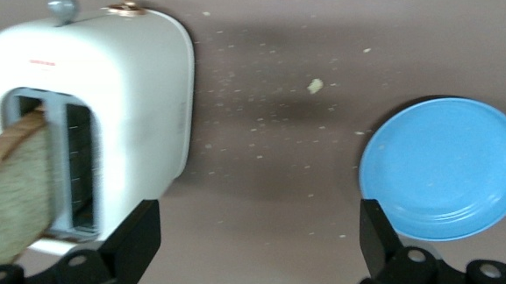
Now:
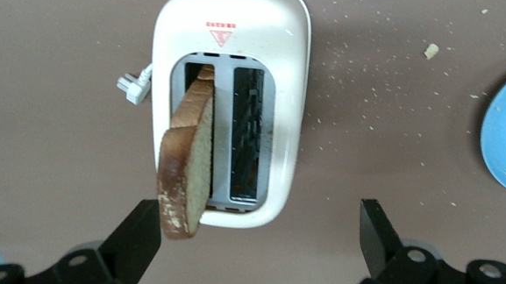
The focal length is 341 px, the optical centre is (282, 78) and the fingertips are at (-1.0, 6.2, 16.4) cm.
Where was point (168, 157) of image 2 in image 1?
out of view
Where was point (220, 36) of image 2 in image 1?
[43, 73]
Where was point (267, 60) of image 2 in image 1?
[89, 98]
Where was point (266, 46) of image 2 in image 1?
[87, 86]
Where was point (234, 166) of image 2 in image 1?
[80, 196]
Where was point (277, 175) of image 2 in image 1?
[110, 209]
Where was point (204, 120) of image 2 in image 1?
[23, 155]
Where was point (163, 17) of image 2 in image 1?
out of view
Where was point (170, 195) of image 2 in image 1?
out of view
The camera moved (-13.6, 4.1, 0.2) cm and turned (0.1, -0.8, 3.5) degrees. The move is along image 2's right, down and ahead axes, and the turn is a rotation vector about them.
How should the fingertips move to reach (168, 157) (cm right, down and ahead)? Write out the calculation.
Same point in image 1: out of view, so can't triangulate
Depth by eye ≈ 22.5 cm
Right of the camera = (x − centre x) × depth / focal length = (168 − 282) × 22.5 / 341 = -7.5 cm
Down from the camera = (y − centre y) × depth / focal length = (157 − 78) × 22.5 / 341 = 5.2 cm
From the fingertips = (right, down, depth) − fingertips = (-7.5, 5.2, 22.5) − (-1.0, 6.2, 16.4) = (-6.5, -1.0, 6.1) cm
Between the fingers? no
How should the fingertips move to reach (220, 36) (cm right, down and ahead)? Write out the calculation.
Same point in image 1: (43, 73)
Lens distortion: small
Corrected for the turn = (43, 73) rotated by (-0.1, 0.8, -3.5) degrees = (50, 88)
Parallax in x = 50 − 220 = -170 px
Pixels from centre = 50 − 282 = -232 px
Depth = (focal length × move right − pixels from centre × move ahead) / parallax = (341 × (-13.6) − (-232) × 0.2) / (-170) = (-4637.6 − (-46.4)) / (-170) = -4591.2 / (-170) = 27.0 cm
Right of the camera = (x − centre x) × depth / focal length = (220 − 282) × 27.0 / 341 = -4.9 cm
Down from the camera = (y − centre y) × depth / focal length = (36 − 78) × 27.0 / 341 = -3.3 cm
From the fingertips = (right, down, depth) − fingertips = (-4.9, -3.3, 27.0) − (-1.0, 6.2, 16.4) = (-3.9, -9.5, 10.6) cm
Between the fingers? no
